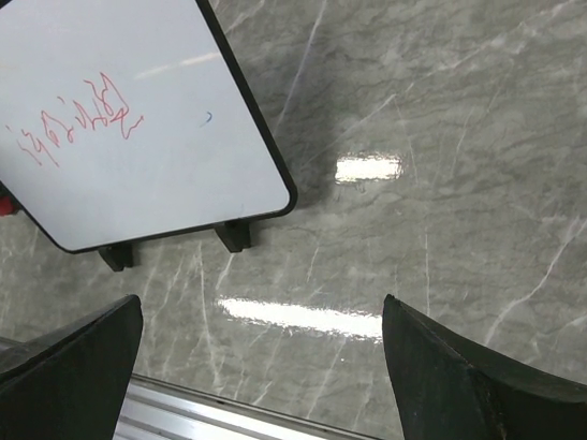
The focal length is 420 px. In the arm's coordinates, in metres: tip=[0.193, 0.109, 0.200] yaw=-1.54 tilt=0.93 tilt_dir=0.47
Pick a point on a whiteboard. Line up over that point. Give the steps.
Whiteboard: pixel (102, 106)
Spot straight below the gripper: (397, 265)
Gap right in the picture ≈ -0.190 m
Gap up in the picture ≈ 0.118 m
Picture right, in the arm's axes = (cos(yaw), sin(yaw)) = (cos(-1.54), sin(-1.54)) = (0.031, -1.000)
Picture up, in the arm's axes = (-sin(yaw), cos(yaw)) = (1.000, 0.031)
Move = gap right · picture right + gap up · picture up = -0.190 · (0.031, -1.000) + 0.118 · (1.000, 0.031) = (0.112, 0.194) m
Goal = tip + move = (0.193, 0.109) + (0.112, 0.194) = (0.305, 0.303) m
Length of the move = √(0.112² + 0.194²) = 0.224 m
Lined up already (within 0.02 m)? 0.224 ≥ 0.02, so no
